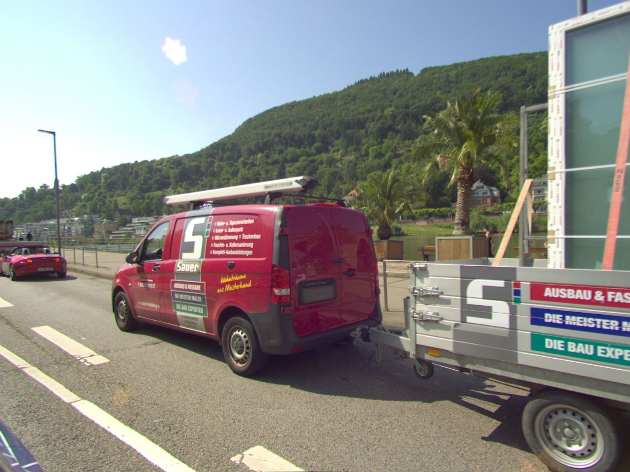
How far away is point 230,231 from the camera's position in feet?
14.6

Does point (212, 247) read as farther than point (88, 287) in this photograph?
No

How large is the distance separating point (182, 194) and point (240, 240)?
1.87 metres

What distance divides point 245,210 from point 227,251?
0.49m

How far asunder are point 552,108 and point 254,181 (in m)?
3.01

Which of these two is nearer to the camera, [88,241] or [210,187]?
[210,187]

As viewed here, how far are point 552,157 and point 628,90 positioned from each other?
0.68 metres

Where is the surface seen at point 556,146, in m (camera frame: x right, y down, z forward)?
(2.13, -0.77, 3.49)

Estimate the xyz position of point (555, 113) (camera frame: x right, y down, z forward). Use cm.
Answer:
(208, -103, 342)

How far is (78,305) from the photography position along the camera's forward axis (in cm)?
875

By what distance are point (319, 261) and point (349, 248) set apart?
1.58ft

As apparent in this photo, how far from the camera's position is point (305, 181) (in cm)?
398

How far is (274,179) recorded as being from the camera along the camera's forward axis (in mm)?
4310

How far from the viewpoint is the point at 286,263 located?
3.73 m

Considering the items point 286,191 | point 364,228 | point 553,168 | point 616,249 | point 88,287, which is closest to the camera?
point 616,249

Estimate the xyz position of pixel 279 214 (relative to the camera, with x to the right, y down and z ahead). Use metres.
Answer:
(-0.36, -0.21, 3.98)

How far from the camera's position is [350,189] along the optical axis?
750 inches

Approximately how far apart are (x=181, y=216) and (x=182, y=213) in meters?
0.06

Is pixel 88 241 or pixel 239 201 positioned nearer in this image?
pixel 239 201

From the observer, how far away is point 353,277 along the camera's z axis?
165 inches

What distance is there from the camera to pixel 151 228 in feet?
18.6

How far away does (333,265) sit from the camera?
13.0ft

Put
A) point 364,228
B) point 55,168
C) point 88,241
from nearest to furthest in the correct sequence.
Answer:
1. point 364,228
2. point 55,168
3. point 88,241
